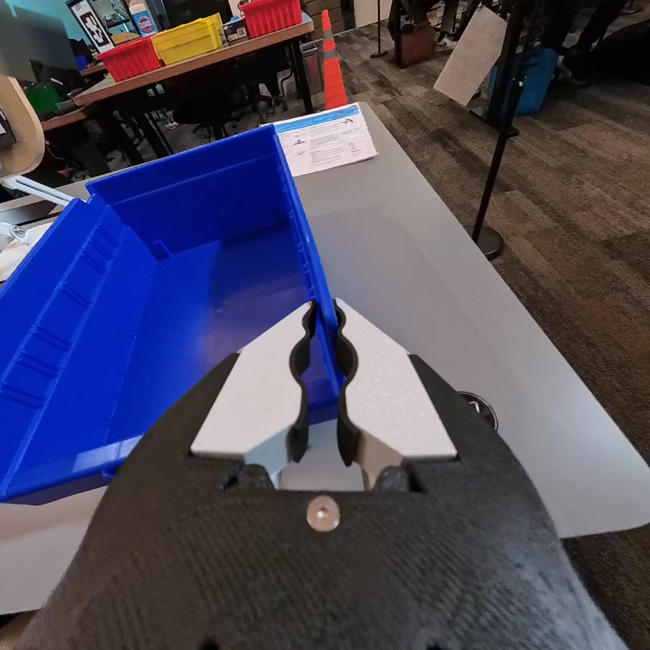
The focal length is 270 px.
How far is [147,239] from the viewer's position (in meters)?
0.335

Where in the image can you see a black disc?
[483,411]

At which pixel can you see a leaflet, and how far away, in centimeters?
[323,141], 49.9 centimeters

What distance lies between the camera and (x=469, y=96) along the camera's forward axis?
6.476ft

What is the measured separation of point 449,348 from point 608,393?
0.956 m

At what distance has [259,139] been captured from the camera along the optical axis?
0.954ft

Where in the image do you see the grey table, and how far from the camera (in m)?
[404, 281], 0.255 m

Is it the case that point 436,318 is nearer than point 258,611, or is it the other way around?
point 258,611

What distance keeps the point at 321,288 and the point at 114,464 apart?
0.449 feet

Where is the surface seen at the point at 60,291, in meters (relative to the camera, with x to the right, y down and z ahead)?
(-0.211, -0.027, 0.217)

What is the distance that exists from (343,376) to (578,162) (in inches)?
83.47

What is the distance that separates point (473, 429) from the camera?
7.0 cm

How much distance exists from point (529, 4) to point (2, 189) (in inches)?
137.57

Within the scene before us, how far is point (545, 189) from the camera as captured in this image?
140.1 cm

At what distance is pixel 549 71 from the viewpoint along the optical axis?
5.842ft

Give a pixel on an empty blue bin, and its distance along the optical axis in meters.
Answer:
(197, 211), 0.325 meters

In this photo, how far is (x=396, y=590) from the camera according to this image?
0.041m

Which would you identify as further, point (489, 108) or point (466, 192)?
point (489, 108)

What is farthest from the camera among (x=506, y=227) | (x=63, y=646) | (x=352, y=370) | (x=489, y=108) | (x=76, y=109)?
(x=489, y=108)

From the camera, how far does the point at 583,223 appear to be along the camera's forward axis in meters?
1.208

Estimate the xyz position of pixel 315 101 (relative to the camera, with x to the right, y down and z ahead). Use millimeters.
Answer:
(-110, -2542, 3105)
